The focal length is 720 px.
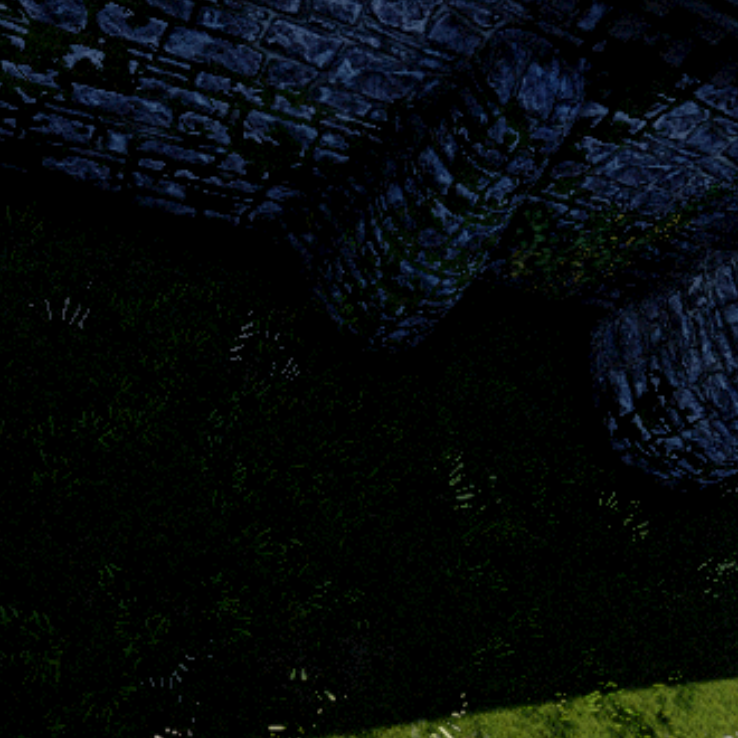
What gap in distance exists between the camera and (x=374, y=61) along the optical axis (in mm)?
9546

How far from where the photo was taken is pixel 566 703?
12.2 m

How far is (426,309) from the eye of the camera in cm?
1232

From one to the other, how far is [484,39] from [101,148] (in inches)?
234

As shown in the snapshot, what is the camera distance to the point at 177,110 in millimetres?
10339

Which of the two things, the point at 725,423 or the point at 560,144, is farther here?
the point at 725,423

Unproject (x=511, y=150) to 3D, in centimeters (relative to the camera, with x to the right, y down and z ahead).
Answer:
(206, -314, 990)

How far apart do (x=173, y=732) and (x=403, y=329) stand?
6844 mm

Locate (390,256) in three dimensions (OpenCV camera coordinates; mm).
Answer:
(397, -1871, 11501)

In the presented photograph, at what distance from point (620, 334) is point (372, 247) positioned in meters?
6.88

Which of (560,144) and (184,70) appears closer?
(184,70)

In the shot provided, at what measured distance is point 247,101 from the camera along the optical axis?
33.5 feet

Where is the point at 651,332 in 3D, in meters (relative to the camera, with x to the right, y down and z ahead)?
(6.06, -0.83, 14.67)

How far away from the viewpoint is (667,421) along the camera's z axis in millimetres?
14275

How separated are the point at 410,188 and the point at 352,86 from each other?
5.72ft

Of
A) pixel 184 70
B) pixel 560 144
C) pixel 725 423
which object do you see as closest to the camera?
pixel 184 70

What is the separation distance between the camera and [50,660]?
9.21 metres

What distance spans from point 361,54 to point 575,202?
528 cm

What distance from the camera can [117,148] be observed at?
36.3 ft

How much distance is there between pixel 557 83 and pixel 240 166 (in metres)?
5.14

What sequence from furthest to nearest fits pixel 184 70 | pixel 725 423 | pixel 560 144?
pixel 725 423
pixel 560 144
pixel 184 70

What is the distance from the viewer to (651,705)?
12920 mm
